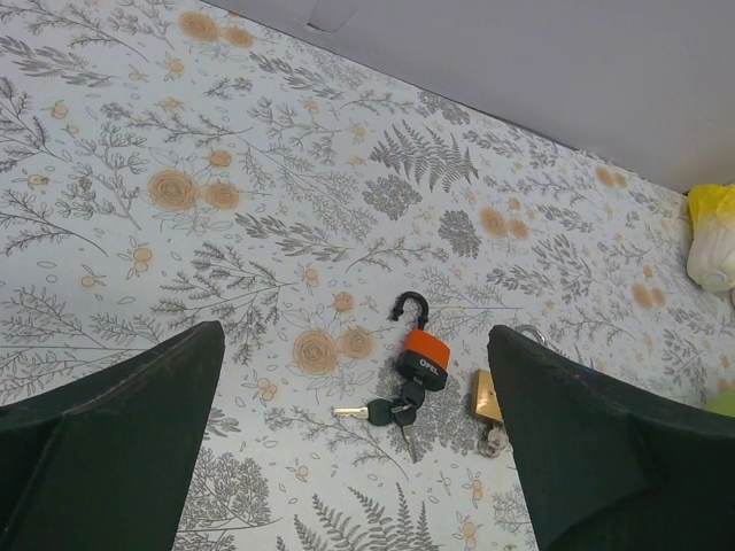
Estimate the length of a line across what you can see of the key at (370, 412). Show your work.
True span: about 5.2 cm
Edge pixels: (332, 412), (392, 412)
Span in pixels = 392 - 332 = 60 px
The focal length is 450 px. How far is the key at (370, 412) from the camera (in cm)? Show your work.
Depth = focal length * true span / span in pixels = 450 * 5.2 / 60 = 39.0 cm
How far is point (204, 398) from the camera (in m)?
0.134
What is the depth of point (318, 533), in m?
0.326
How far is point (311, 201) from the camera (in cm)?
43.7
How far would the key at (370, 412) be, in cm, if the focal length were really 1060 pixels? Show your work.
Depth = focal length * true span / span in pixels = 1060 * 5.2 / 60 = 91.9 cm
